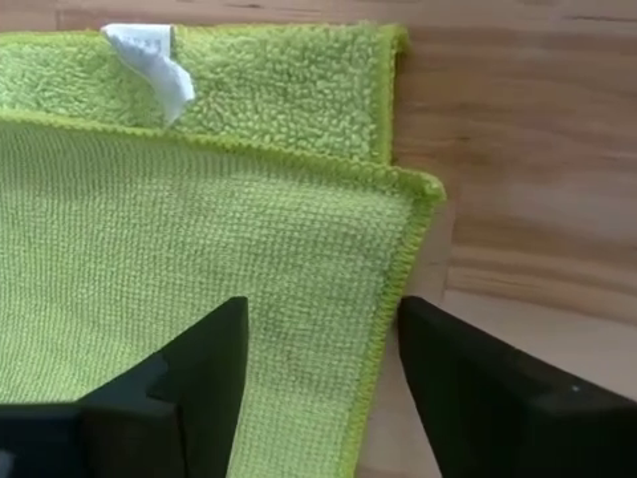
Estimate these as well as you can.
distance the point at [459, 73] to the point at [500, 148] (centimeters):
1.9
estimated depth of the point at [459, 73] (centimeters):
9.8
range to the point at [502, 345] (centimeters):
7.9
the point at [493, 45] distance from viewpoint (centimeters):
9.6
